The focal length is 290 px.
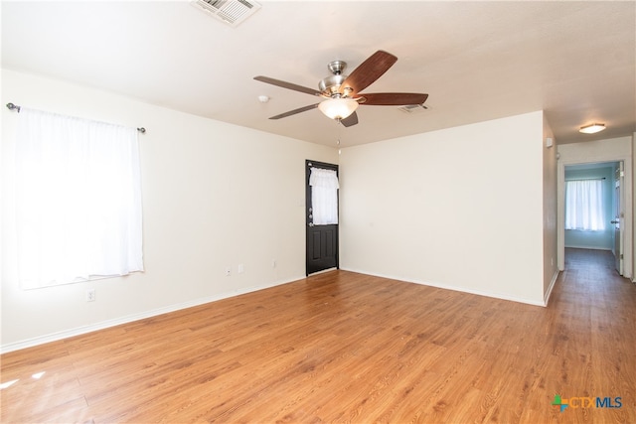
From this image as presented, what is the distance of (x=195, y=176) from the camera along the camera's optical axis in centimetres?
387

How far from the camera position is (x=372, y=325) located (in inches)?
125

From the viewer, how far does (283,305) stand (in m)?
3.85

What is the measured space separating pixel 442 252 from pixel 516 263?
100 centimetres

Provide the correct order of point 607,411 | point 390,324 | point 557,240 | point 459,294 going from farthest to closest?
point 557,240 → point 459,294 → point 390,324 → point 607,411

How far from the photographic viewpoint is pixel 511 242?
13.1 ft

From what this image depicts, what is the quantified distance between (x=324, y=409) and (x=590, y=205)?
10.4 metres

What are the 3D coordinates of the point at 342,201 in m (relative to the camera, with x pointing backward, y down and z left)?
(-6.04, -0.23, -0.51)

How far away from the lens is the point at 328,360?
2.45 meters

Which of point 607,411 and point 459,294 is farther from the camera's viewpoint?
point 459,294

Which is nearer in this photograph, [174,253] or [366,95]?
[366,95]

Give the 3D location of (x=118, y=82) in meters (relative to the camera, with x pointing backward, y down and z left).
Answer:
(-2.86, -1.29, 1.98)

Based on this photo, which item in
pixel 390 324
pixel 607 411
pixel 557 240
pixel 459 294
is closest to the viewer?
pixel 607 411

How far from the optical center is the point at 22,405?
6.26 ft

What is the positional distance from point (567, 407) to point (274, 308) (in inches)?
113

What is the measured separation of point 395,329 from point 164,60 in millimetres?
3365

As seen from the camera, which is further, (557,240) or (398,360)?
(557,240)

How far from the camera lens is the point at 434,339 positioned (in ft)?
9.35

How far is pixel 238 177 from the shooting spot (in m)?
4.36

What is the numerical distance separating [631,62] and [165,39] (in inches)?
148

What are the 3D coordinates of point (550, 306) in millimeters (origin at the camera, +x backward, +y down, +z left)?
(-3713, 1222, -3003)

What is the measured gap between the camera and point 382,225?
17.8ft

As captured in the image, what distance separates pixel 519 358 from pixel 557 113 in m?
3.20
